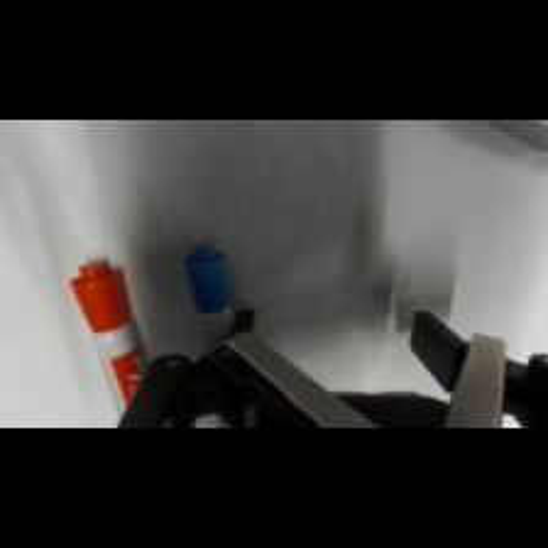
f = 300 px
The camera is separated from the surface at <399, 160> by 13.6 centimetres.
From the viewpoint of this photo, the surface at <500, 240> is 15.7 centimetres away.
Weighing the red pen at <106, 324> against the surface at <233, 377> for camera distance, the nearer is the surface at <233, 377>.
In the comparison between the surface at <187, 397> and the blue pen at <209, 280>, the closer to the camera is the surface at <187, 397>.
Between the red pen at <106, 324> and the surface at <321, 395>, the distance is 10.1 centimetres.
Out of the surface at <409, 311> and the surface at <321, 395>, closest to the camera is the surface at <321, 395>.
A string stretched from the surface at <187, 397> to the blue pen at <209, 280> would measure 5.1 centimetres.
